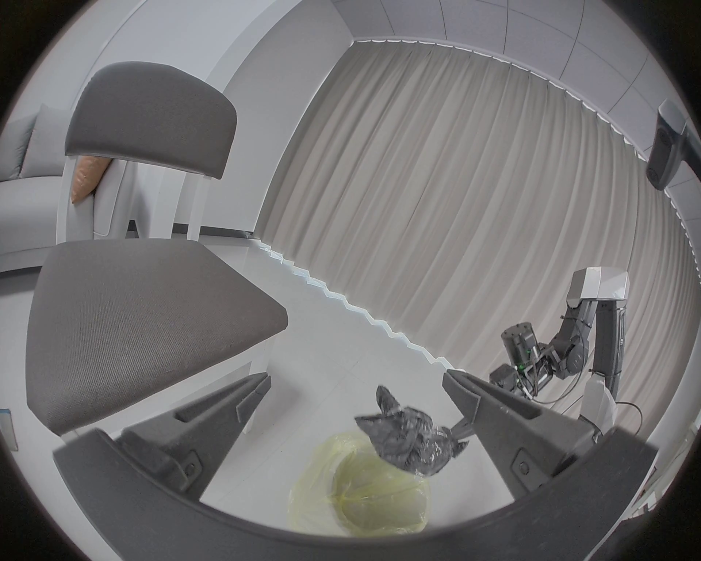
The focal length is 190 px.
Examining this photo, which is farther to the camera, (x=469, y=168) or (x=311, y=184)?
(x=311, y=184)

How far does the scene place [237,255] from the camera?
1.51m

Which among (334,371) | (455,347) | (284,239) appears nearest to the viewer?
(334,371)

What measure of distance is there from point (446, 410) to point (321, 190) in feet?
6.34

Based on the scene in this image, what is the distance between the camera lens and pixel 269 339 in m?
0.32

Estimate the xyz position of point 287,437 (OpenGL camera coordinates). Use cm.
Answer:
(-19.8, -47.8, -46.6)

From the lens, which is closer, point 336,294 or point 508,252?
point 508,252

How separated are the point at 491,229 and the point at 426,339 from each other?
95.0 centimetres

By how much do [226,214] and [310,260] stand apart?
0.99 meters

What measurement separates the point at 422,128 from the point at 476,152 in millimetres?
479

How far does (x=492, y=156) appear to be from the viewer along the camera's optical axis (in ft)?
3.46

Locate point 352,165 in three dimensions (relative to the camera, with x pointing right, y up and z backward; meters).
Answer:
(0.011, 1.042, -1.528)

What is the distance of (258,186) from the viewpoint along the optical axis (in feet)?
5.77

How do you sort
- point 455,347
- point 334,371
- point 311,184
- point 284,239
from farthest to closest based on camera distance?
point 284,239 → point 311,184 → point 455,347 → point 334,371

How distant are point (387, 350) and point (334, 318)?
0.43 metres

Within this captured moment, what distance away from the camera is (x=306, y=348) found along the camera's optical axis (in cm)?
90.3

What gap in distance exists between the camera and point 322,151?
5.236ft

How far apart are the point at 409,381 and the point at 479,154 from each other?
168.3cm

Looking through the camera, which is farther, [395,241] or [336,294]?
[336,294]

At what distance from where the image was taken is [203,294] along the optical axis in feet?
0.79

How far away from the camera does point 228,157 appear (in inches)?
52.06

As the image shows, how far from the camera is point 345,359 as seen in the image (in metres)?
0.96

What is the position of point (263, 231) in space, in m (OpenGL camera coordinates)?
(-0.976, 0.571, -1.957)
